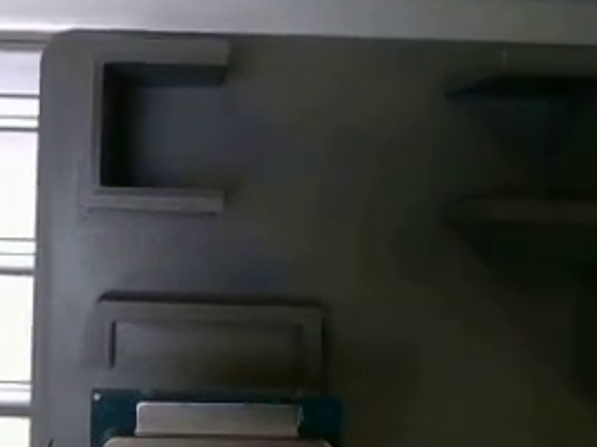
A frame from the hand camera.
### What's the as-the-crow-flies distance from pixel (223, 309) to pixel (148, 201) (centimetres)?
4.2 cm.

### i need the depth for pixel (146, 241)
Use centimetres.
22.9 cm.

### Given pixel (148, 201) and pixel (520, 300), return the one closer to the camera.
Pixel (148, 201).

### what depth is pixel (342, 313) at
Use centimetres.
23.8 cm.

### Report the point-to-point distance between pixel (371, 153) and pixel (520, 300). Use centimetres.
5.6 cm.

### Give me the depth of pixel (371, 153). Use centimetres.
23.8 cm.

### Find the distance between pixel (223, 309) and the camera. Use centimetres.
22.1 cm.

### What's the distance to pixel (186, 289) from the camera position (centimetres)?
23.1 cm.

